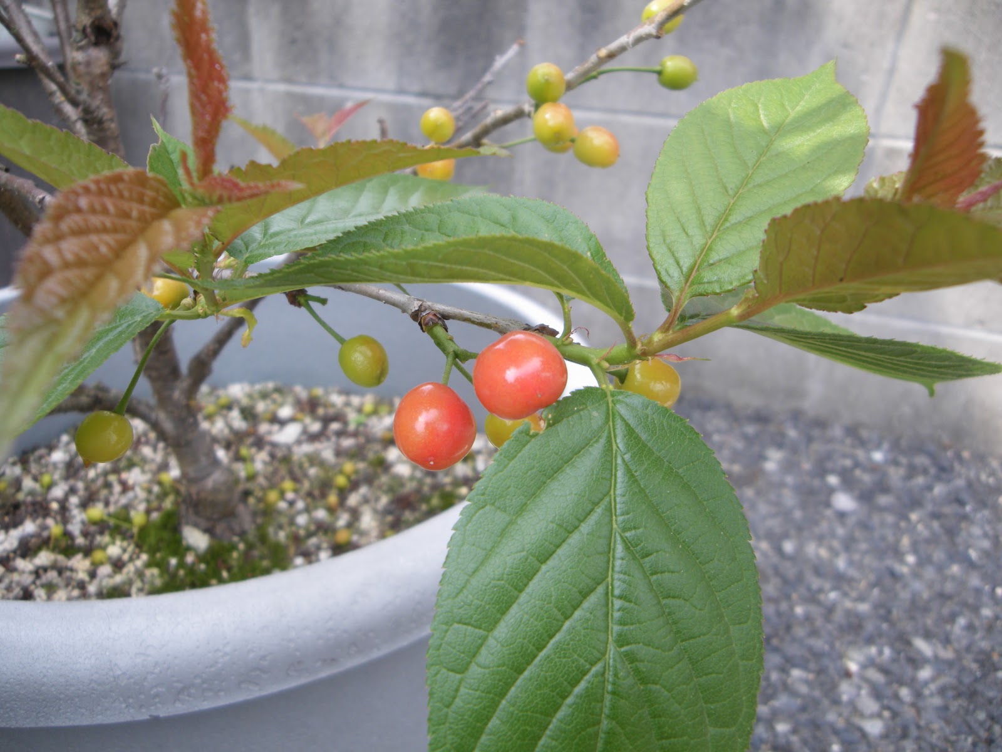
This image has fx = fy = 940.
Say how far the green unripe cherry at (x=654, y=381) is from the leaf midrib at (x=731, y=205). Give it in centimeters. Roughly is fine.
Roughly 4 centimeters.
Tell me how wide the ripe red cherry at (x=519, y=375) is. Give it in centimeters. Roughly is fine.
Roughly 2 centimeters.
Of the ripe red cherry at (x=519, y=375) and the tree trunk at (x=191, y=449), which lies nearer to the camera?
The ripe red cherry.
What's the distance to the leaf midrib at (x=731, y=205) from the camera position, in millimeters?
Roughly 203 millimeters.
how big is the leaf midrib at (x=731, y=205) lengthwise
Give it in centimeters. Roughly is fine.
Roughly 5 centimeters.
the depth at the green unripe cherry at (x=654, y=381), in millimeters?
Roughly 213 millimeters.
